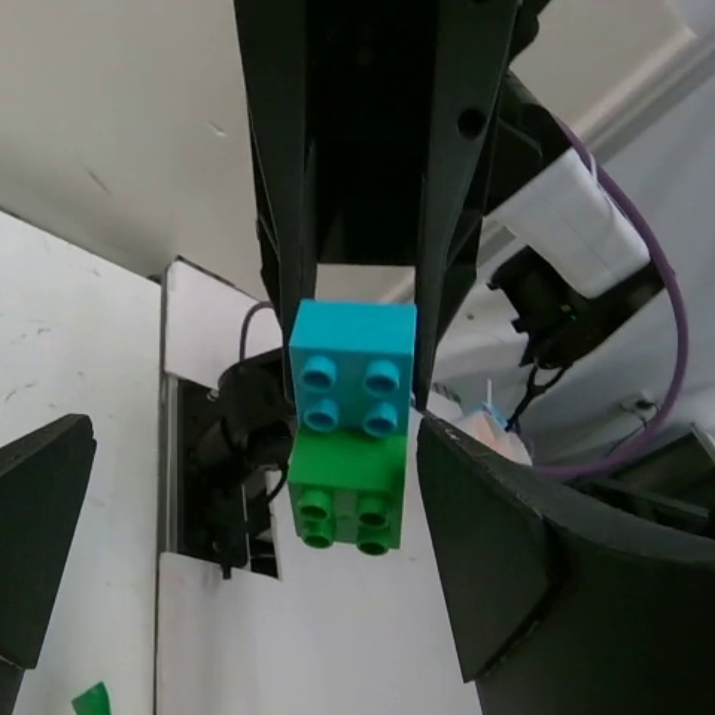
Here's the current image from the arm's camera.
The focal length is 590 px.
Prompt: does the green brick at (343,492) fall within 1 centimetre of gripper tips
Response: no

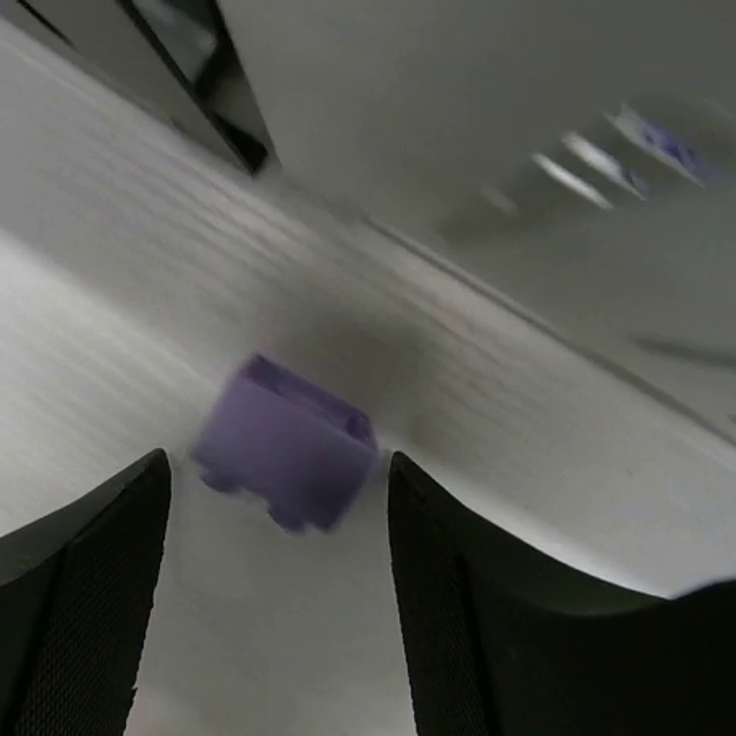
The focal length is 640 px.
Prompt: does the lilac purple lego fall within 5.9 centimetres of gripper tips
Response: yes

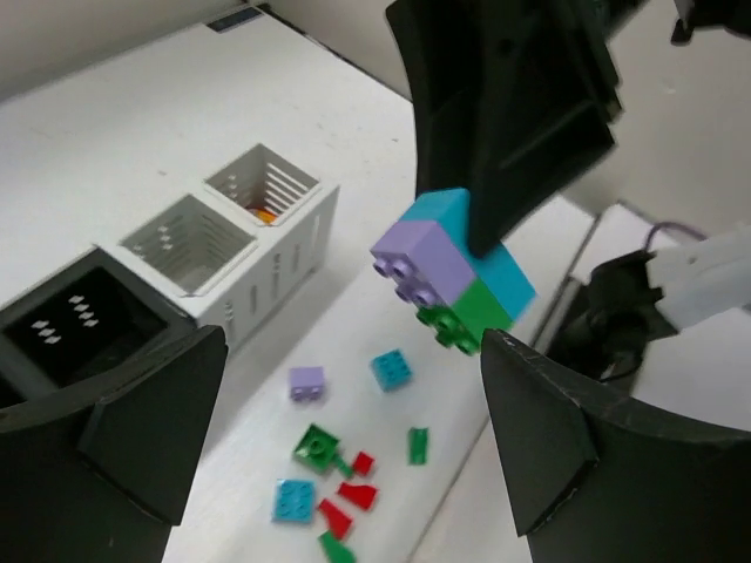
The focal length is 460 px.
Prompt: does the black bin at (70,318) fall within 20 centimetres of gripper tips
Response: no

